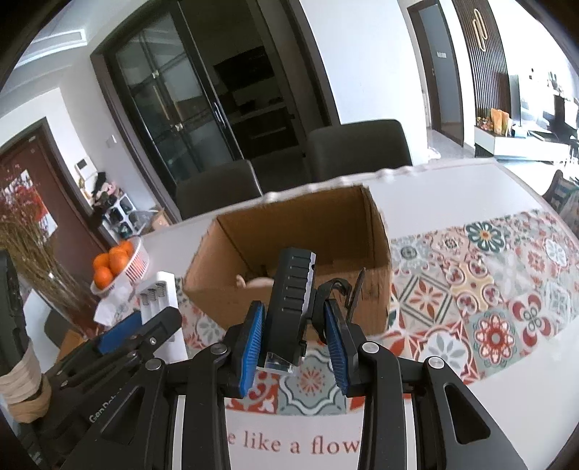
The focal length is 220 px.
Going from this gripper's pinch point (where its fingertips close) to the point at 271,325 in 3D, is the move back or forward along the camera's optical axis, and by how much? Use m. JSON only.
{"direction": "back", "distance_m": 0.027}

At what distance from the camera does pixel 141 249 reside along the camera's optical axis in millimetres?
597

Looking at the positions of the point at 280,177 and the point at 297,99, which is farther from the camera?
the point at 280,177

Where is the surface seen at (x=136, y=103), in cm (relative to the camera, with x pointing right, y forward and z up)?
(-123.6, 114.9, 115.5)

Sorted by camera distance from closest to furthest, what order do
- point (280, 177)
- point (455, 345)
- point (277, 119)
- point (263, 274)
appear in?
point (455, 345) → point (263, 274) → point (280, 177) → point (277, 119)

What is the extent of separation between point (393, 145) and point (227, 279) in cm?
71.1

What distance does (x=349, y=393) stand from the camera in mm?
63

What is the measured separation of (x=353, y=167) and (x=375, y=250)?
55.2 centimetres

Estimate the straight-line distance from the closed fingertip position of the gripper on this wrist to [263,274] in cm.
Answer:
28.9

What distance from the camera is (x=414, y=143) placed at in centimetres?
125.8

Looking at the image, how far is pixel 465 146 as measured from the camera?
195.8 cm

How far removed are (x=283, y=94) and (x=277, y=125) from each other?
5.967 feet

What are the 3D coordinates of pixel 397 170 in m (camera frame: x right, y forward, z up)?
(0.308, 0.575, 0.230)

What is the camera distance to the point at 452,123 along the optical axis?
93.45 inches

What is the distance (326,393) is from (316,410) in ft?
0.087

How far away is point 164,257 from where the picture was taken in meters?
0.619

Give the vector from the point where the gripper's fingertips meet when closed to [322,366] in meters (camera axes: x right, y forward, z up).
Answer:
(0.039, 0.143, -0.124)

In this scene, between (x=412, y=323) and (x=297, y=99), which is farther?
(x=297, y=99)

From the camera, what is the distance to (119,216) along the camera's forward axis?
1.525m

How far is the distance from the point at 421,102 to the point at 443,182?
105.6 centimetres

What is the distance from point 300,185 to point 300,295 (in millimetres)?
2216

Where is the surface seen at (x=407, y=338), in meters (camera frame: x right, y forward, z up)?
(0.157, 0.260, -0.124)

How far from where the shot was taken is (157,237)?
0.749 m

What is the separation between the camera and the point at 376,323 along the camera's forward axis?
0.821 feet

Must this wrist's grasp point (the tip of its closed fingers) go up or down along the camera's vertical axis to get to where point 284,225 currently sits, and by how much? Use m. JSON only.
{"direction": "up", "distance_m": 0.072}

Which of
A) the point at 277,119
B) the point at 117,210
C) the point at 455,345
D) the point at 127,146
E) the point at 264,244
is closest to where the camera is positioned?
the point at 455,345
